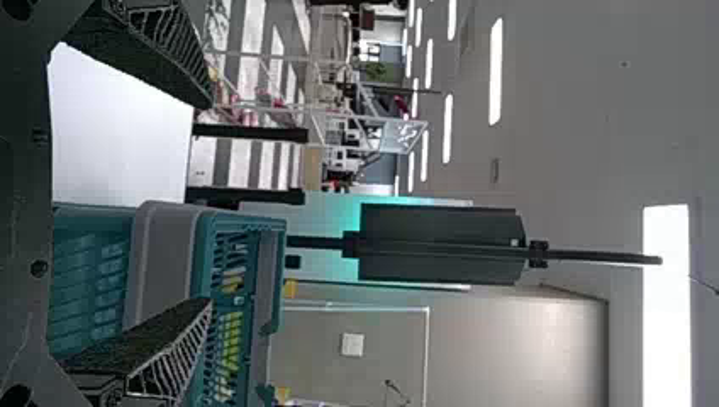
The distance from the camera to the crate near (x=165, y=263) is 28.4 centimetres.
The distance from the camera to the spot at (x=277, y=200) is 179.7 centimetres.
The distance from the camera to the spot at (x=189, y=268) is 28.7 centimetres.
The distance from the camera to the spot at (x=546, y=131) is 328.4 centimetres.
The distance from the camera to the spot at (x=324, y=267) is 229.7 centimetres.
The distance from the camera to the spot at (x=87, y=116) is 49.2 centimetres.
